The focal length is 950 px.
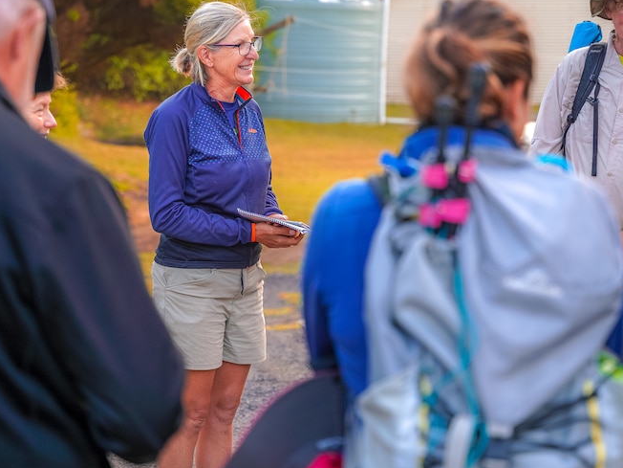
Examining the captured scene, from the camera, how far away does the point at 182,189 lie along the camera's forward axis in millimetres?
3891

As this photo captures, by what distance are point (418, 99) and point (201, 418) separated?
7.70 ft

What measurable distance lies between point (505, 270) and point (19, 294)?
2.98 ft

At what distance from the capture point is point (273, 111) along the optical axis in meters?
24.0

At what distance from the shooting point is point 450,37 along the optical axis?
76.3 inches

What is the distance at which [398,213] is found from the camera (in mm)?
1865

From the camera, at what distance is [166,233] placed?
152 inches

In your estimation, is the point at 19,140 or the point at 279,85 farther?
the point at 279,85

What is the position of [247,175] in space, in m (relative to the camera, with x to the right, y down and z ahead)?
(-0.26, -0.24, 3.96)

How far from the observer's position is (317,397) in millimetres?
2074

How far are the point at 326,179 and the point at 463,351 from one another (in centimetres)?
1340

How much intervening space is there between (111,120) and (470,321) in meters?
15.8

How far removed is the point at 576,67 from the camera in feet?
14.1

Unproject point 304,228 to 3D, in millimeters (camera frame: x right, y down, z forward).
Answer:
(-30, -24, 3954)

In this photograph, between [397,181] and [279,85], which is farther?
[279,85]

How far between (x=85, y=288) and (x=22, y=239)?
16 centimetres

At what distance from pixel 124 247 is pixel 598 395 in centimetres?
98

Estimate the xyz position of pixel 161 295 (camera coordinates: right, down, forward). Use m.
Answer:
(-0.63, 0.26, 3.98)

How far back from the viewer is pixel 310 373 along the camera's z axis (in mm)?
6225

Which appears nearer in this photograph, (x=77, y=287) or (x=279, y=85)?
(x=77, y=287)

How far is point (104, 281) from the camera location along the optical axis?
6.07ft
